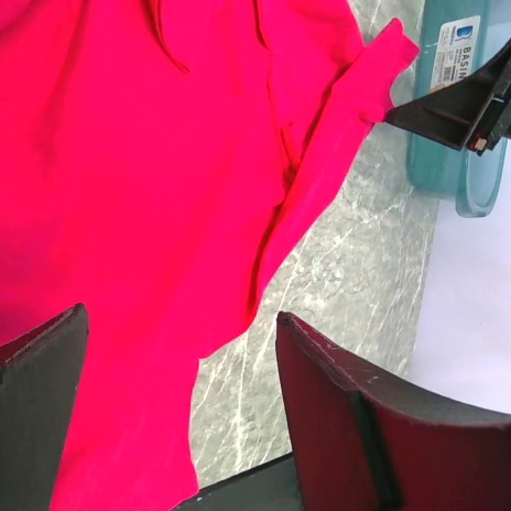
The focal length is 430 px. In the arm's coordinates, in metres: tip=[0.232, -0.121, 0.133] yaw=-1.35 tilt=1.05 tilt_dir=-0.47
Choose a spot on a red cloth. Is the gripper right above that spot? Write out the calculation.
Red cloth: pixel (127, 159)
Going straight down, the gripper lands at: (21, 276)
Gap right in the picture ≈ 0.068 m
Gap up in the picture ≈ 0.066 m
Picture right, in the arm's axes = (cos(yaw), sin(yaw)) = (cos(-1.35), sin(-1.35)) = (0.219, -0.976)
Picture up, in the arm's axes = (-sin(yaw), cos(yaw)) = (0.976, 0.219)
Move = gap right × picture right + gap up × picture up = 0.068 × (0.219, -0.976) + 0.066 × (0.976, 0.219) = (0.079, -0.052) m
Goal = tip + move = (0.232, -0.121) + (0.079, -0.052) = (0.311, -0.173) m
Distance to move = √(0.079² + (-0.052)²) = 0.095 m
Lined up (within 0.02 m)? 0.095 ≥ 0.02, so no
